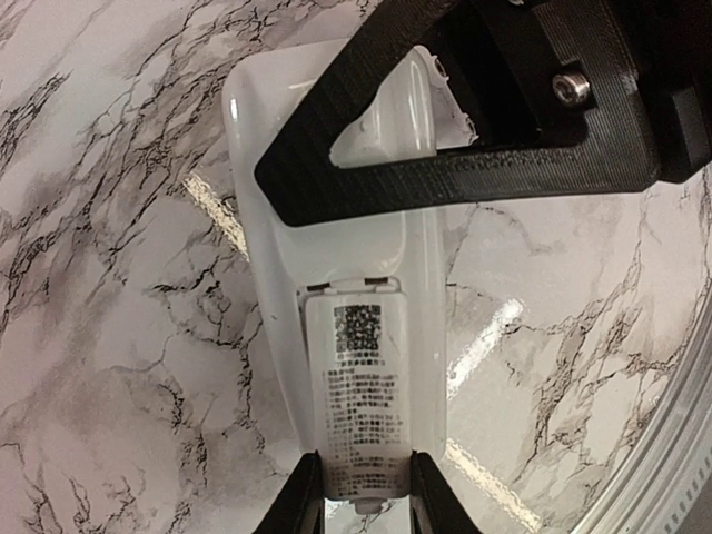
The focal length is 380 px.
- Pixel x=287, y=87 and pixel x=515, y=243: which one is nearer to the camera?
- Pixel x=287, y=87
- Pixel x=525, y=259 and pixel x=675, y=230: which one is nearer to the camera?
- Pixel x=525, y=259
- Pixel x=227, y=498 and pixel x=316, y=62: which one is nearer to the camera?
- Pixel x=316, y=62
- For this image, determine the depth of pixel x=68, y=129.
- 0.138 m
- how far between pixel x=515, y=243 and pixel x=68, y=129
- 0.229 m
